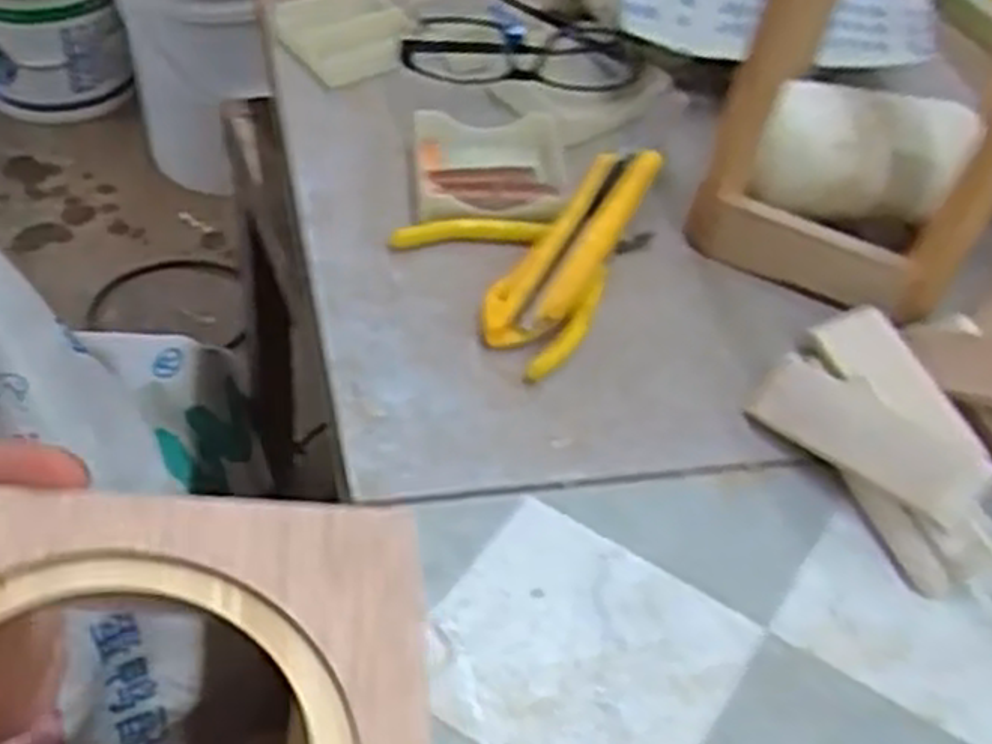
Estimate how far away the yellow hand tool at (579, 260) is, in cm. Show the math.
Edges: (655, 150), (491, 348)
True span across the view: about 12.2 cm
Apparent span = sqrt((655 - 491)^2 + (348 - 150)^2) = 257 px
Focal length: about 1120 px
Depth = focal length * true span / apparent span = 1120 * 12.2 / 257 = 53.2 cm
